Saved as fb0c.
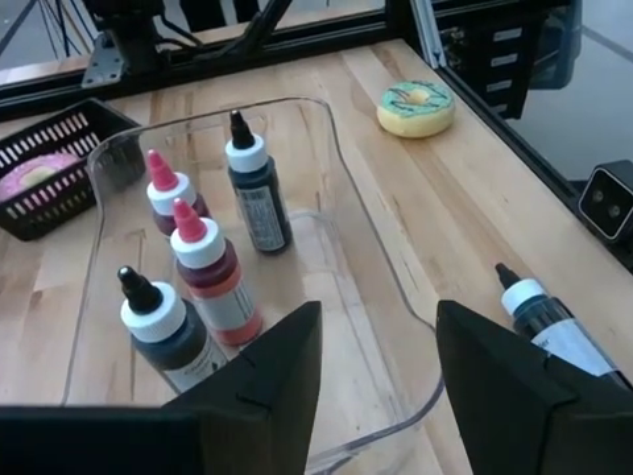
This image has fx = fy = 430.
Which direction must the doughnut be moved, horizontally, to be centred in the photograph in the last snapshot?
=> right
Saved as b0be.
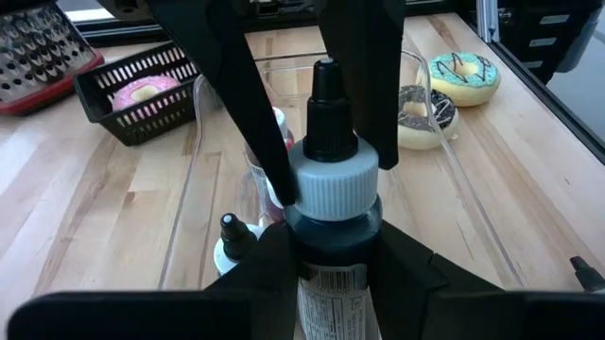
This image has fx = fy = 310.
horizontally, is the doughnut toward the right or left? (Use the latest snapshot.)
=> right
